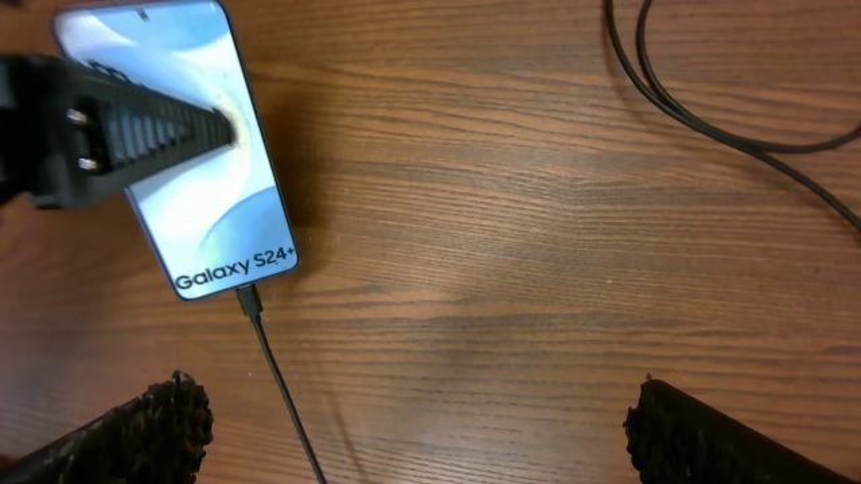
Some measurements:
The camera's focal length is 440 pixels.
What is the projected distance from the fingertips to the phone located at (207, 203) along the approach direction (inches)? Reply in plain English. Depth-wise, along the approach, the phone located at (207, 203) lies in front of the fingers by 6.2 inches.
If I wanted my jaws lined up with the phone located at (207, 203), how far would I slide sideways (inches)? Reply in plain English. The left/right gap between the gripper fingers and the phone located at (207, 203) measures 4.9 inches to the left.
